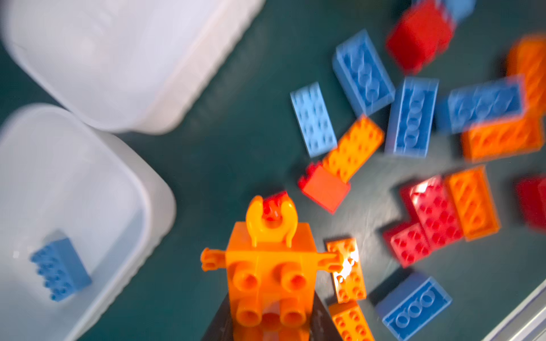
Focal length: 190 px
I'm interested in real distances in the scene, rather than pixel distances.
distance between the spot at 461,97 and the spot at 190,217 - 30.9 centimeters
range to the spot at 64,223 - 24.1 centimeters
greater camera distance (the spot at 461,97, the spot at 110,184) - The spot at 110,184
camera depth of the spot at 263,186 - 22.4 centimeters
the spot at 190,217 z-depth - 23.2 centimeters
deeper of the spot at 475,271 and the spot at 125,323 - The spot at 125,323
